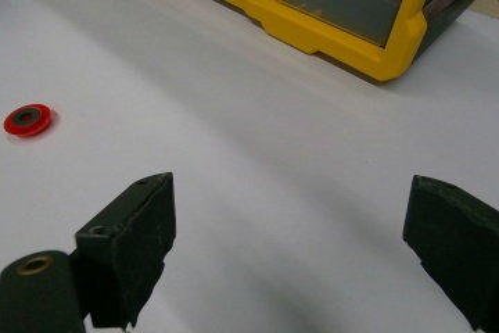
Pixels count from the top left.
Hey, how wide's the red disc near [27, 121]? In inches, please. 1.2 in.
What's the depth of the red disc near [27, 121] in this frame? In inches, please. 8.1 in.
